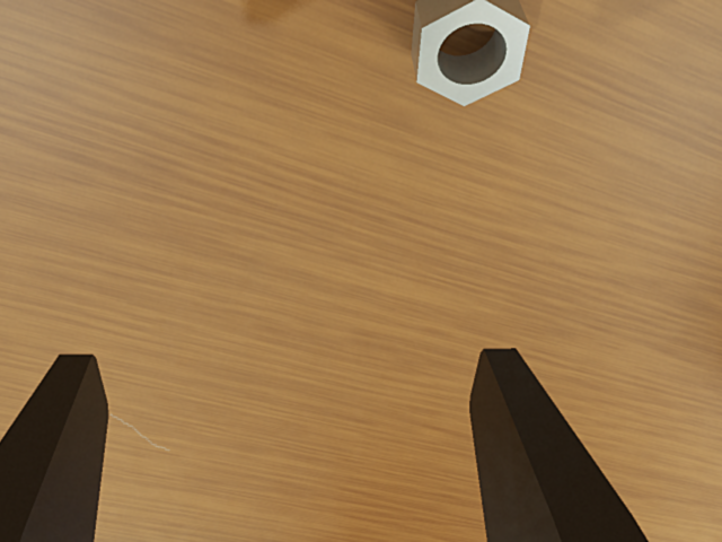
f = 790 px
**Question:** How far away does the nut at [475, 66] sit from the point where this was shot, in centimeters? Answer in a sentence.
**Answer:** That's 12.9 cm.

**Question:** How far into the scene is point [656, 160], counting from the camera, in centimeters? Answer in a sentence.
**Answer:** It's 15.1 cm away.

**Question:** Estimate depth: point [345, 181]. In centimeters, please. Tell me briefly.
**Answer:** Maybe 14.9 cm.

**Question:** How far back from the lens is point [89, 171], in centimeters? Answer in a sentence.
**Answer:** I'd estimate 14.3 cm.

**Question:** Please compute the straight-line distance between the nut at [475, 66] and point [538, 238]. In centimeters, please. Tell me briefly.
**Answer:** Straight line: 4.7 cm.

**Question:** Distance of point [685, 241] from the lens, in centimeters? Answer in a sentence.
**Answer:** I'd say 16.7 cm.

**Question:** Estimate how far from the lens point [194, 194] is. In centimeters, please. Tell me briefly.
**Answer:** Estimated at 14.9 cm.

